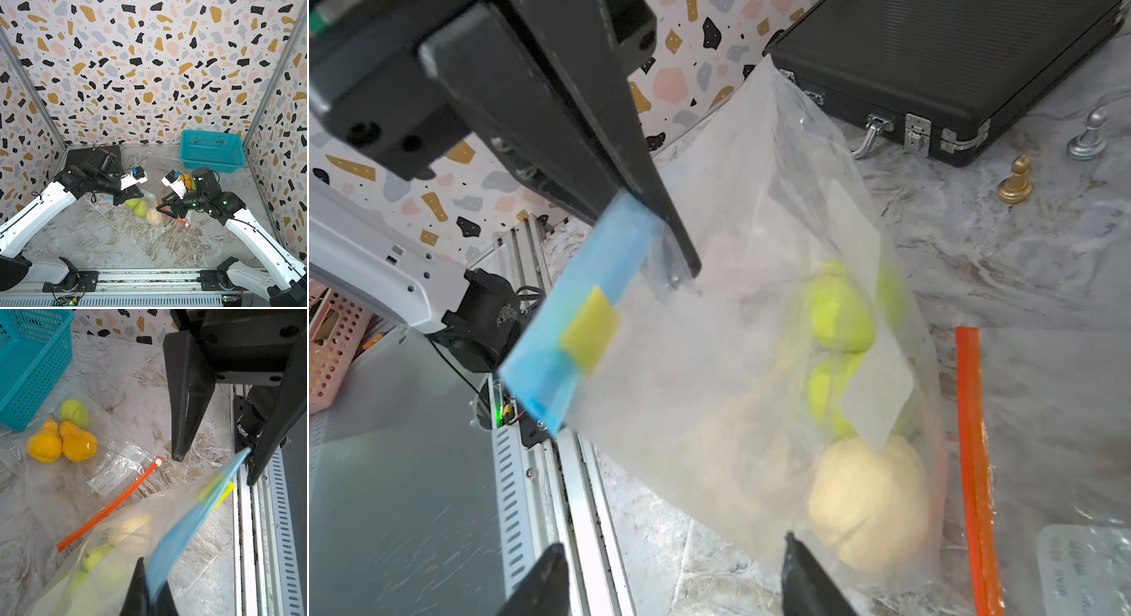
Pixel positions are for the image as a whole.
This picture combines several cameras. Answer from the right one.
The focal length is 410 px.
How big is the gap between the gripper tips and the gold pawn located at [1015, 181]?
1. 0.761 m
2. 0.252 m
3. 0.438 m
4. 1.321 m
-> 3
